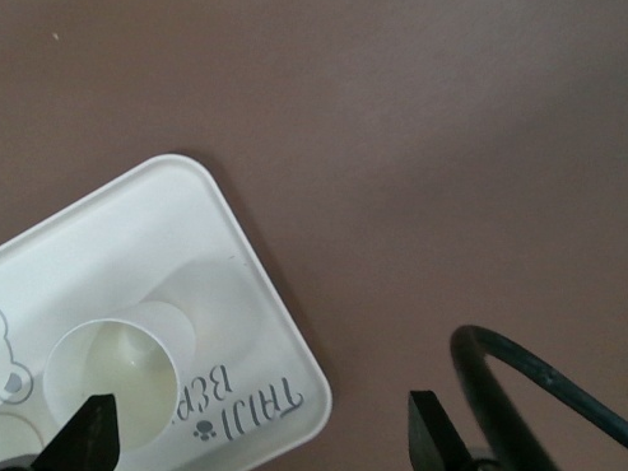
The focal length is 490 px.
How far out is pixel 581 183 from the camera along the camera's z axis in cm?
33.7

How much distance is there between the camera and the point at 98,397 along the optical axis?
0.469 feet

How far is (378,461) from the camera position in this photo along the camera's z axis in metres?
0.359

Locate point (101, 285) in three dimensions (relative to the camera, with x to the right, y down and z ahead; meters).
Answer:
(-0.151, 0.036, 0.344)

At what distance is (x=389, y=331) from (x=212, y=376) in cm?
12.9

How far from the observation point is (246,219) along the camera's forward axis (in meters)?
0.341

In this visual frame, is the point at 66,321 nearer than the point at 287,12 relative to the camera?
No

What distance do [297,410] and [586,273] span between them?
22.2cm

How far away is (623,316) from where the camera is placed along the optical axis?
34.7 centimetres

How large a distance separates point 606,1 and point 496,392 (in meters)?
0.326

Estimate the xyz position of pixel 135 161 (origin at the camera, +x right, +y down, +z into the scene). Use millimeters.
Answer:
(-124, -52, 337)

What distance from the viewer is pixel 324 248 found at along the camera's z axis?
34.3 centimetres

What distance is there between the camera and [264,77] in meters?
0.330

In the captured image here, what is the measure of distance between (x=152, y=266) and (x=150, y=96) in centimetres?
11.8

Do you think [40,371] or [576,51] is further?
[40,371]

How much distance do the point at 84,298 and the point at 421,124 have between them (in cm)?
26.5

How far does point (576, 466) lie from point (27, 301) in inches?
16.06

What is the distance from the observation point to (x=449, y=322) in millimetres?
348

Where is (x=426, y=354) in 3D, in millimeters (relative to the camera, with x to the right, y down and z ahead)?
(78, 83, 351)

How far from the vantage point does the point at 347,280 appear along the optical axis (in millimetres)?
346

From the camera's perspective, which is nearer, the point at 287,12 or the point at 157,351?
the point at 287,12
